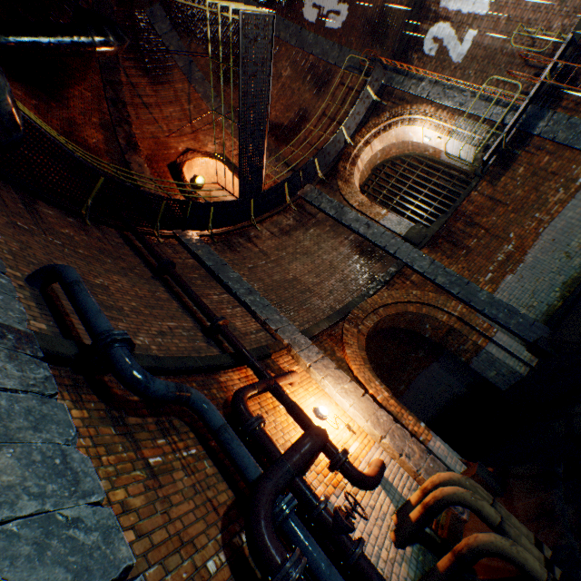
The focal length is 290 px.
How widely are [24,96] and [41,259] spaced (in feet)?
23.9

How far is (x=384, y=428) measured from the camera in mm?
5551

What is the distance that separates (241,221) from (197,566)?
31.8 feet

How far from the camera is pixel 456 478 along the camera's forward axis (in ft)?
12.7

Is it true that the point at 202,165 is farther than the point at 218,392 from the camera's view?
Yes

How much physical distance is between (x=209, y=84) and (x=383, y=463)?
1469 centimetres

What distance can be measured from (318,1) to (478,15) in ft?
20.0

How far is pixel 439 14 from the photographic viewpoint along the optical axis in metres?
9.80

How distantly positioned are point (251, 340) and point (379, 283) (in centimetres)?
491

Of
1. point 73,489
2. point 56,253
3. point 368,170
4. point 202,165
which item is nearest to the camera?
point 73,489

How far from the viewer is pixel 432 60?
10.3 meters

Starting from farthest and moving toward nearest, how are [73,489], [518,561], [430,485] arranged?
[430,485], [518,561], [73,489]

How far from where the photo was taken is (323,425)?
5180 mm

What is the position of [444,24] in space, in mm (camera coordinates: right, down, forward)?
(5198, -9000, 9812)

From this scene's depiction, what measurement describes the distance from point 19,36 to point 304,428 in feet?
33.7

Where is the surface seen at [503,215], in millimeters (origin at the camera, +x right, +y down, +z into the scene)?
(6830, -2403, 9320)

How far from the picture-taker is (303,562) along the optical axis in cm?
211

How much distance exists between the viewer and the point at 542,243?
876 centimetres

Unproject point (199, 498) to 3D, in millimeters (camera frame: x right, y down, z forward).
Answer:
(-812, 1855, 2586)

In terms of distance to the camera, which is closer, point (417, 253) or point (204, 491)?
point (204, 491)

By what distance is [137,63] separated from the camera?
11.1 meters

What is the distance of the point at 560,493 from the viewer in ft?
13.5
